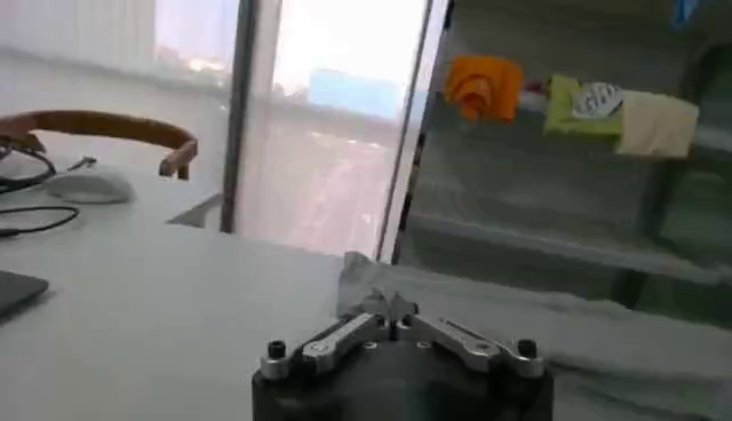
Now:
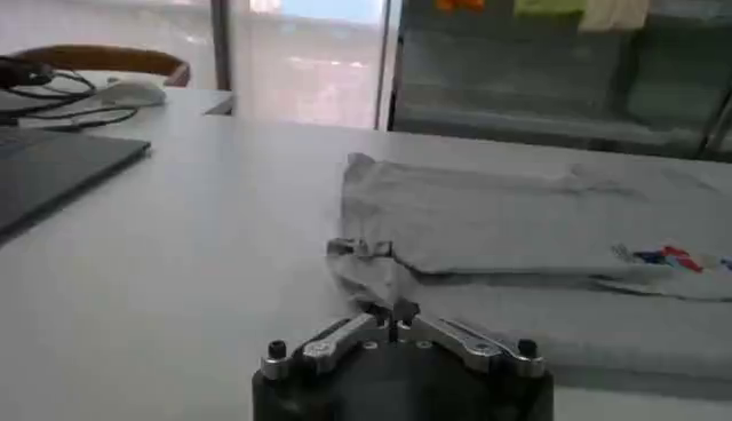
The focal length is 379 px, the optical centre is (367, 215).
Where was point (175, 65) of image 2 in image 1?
[183, 139]
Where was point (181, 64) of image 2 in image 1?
[190, 138]
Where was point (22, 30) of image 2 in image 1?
[46, 93]
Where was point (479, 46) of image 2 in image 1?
[502, 154]
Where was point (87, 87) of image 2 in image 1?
[45, 169]
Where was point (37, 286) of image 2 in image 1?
out of view
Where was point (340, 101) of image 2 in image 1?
[350, 191]
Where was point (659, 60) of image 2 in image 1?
[698, 189]
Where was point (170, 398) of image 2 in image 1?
out of view
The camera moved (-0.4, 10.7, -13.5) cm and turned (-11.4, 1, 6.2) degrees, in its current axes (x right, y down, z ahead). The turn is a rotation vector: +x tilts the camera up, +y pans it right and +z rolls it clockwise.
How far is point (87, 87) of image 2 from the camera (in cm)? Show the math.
Same point in image 1: (45, 169)
Lens distortion: small
Without the rotation = (45, 169) rotated by (11.4, -1, -6.2) degrees = (14, 126)
Shift in x = 14 - 87 = -73 px
Pixels from centre = 14 - 367 = -353 px
Depth = (focal length * move right - pixels from centre * move ahead) / shift = (379 * (-0.4) - (-353) * (-13.5)) / (-73) = (-151.6 - 4765.5) / (-73) = -4917.1 / (-73) = 67.4 cm
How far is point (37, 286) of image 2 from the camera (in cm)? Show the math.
Same point in image 1: out of view, so can't triangulate
Depth ≈ 22.9 cm
